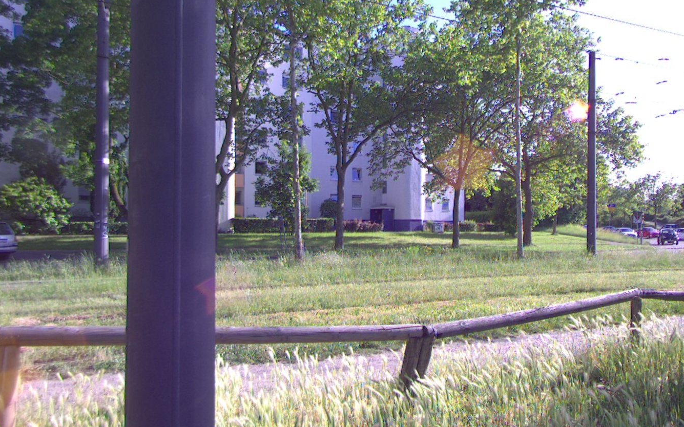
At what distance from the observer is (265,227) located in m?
42.5

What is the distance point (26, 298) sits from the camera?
28.6 ft

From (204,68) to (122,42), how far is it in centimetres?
30

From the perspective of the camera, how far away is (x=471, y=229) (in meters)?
47.3

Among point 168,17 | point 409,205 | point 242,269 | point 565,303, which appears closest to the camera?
point 168,17

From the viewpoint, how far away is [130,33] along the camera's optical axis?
1.85 m

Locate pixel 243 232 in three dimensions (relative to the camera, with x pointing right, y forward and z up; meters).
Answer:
(-6.66, 34.64, -1.26)

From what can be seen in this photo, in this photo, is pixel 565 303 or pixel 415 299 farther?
pixel 415 299

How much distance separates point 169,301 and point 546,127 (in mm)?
27367

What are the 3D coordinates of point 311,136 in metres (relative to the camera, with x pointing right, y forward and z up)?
(-2.95, 50.39, 7.27)

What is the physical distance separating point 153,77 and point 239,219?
40.0m

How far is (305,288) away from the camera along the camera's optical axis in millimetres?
9494

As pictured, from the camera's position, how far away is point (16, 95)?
26.2 m

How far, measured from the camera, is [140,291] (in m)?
9.49

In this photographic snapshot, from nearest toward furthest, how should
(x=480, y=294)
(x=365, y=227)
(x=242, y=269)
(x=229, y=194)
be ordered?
(x=480, y=294) → (x=242, y=269) → (x=229, y=194) → (x=365, y=227)

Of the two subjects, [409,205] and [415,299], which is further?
[409,205]

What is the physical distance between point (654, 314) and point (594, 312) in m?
1.04

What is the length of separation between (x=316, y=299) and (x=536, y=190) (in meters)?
35.8

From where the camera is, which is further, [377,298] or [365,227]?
[365,227]

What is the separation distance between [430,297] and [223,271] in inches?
202

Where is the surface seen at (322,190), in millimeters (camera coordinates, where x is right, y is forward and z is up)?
(-1870, 50929, 2170)

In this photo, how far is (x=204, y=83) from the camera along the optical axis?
80.3 inches

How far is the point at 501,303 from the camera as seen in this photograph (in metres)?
7.92
